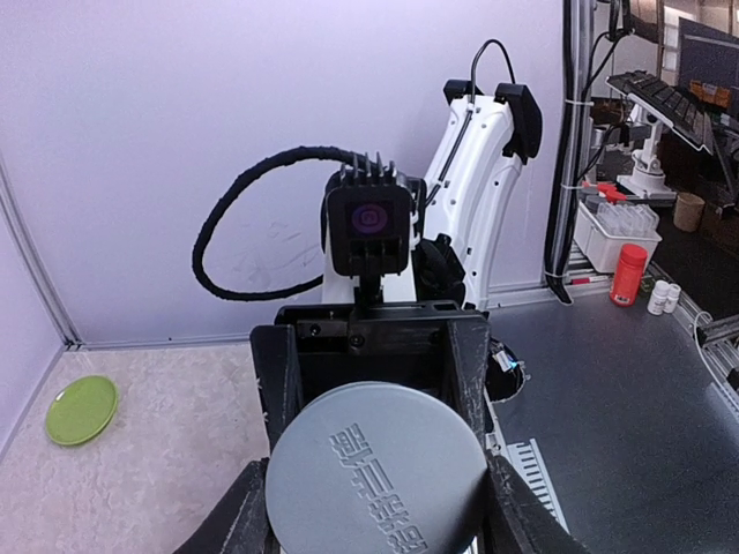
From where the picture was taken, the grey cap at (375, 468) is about 8 centimetres away.
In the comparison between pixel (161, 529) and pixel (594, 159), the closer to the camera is pixel (161, 529).
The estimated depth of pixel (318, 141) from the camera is 59 centimetres.
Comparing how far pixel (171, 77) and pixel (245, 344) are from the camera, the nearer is pixel (171, 77).
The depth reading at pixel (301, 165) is 60 centimetres.
